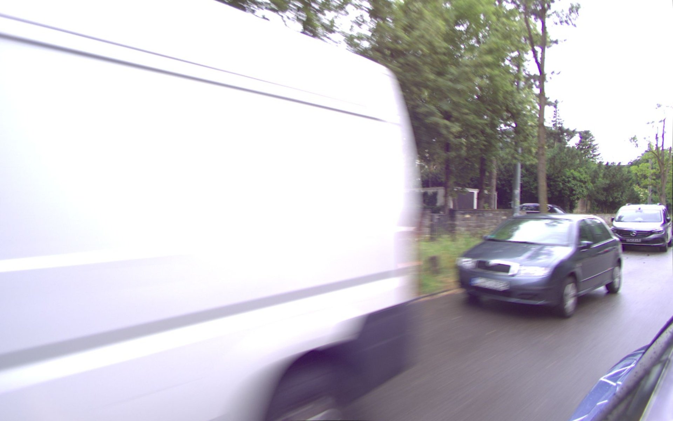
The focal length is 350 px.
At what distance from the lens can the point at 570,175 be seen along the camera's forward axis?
24.4 m

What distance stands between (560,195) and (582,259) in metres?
24.3

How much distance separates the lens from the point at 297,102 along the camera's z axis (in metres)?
1.61

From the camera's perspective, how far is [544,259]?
4.91m

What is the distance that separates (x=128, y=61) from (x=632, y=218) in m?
18.3

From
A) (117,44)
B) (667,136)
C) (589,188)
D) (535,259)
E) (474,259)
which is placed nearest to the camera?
(117,44)

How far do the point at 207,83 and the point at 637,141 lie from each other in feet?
157

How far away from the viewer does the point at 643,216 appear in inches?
562

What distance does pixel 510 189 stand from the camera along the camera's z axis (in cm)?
2692

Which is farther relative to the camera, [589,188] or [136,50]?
[589,188]

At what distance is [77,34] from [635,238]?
17673 mm

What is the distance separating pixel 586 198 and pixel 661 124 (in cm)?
1870

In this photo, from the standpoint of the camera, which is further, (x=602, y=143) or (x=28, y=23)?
(x=602, y=143)

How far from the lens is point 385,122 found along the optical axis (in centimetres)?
214

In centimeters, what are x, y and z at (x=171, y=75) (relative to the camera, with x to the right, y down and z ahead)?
(-62, -48, 134)

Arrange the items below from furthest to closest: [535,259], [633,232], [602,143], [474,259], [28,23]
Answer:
[602,143]
[633,232]
[474,259]
[535,259]
[28,23]

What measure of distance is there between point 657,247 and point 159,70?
62.8 ft

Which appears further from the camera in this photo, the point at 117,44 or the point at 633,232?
the point at 633,232

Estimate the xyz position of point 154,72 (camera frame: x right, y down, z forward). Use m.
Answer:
(-0.67, -0.49, 1.31)

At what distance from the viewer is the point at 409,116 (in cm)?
237

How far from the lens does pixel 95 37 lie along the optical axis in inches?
49.2

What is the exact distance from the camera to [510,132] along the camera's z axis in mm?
15727

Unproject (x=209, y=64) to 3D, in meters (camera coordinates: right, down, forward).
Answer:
(-0.49, -0.55, 1.40)
